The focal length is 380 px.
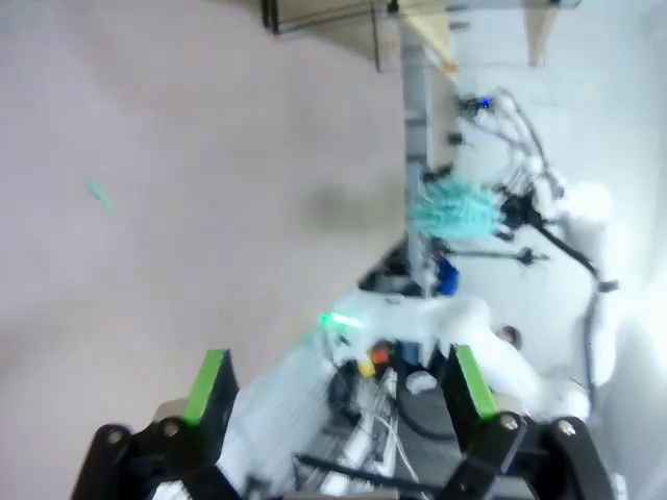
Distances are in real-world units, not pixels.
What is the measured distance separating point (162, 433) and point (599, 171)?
2.998m

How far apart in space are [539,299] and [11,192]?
10.271 ft

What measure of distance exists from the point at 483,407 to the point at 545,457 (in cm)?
2.5

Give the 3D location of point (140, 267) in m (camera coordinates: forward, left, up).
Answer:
(0.285, 0.160, -0.010)

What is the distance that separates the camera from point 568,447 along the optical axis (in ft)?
0.250

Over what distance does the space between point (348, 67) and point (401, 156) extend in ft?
1.181

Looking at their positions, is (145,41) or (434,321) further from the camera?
(434,321)

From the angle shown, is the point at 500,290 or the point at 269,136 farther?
the point at 500,290

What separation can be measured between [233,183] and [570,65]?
9.330ft

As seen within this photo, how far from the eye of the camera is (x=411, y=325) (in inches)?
34.70

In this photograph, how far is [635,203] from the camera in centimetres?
214.6

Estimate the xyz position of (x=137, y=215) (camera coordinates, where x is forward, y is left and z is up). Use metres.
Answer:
(0.280, 0.160, 0.033)

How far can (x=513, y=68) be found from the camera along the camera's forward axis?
90.75 inches

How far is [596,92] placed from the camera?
2087 mm

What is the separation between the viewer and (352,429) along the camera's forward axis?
1.023 metres

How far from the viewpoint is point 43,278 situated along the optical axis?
8.06 inches

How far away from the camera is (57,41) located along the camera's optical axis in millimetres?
188

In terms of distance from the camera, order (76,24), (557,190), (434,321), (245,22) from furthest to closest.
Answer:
(434,321) → (557,190) → (245,22) → (76,24)

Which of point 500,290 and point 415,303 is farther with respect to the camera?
point 500,290

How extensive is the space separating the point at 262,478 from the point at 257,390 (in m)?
0.214

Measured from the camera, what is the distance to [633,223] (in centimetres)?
218.5

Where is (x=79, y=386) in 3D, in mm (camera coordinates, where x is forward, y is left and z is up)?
(228, 191, -99)

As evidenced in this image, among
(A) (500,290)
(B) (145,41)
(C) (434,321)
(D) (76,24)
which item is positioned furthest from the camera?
(A) (500,290)
